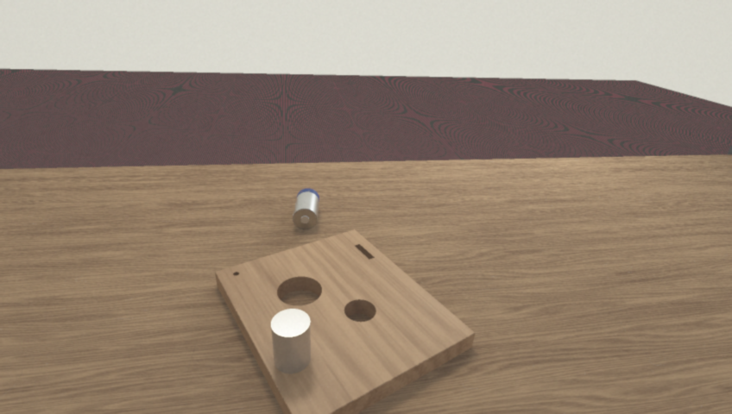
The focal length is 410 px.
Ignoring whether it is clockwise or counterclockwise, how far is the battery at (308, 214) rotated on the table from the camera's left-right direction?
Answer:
87 degrees.
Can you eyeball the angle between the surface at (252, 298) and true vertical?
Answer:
90 degrees.
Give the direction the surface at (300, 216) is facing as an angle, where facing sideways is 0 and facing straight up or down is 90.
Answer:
3 degrees.
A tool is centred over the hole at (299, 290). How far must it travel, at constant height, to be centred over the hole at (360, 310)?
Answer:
6.6 centimetres.
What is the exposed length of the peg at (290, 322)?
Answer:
4.0 centimetres.
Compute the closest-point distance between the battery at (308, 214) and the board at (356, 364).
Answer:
4.8 centimetres.
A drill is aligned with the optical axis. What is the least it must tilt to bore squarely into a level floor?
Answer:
62 degrees.
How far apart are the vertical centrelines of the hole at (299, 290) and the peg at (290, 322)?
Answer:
8.5 centimetres.
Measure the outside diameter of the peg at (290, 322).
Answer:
3.0 centimetres.
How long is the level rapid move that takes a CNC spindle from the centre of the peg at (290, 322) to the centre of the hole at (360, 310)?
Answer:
8.1 centimetres.
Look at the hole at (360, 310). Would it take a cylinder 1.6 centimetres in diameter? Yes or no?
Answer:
Yes.
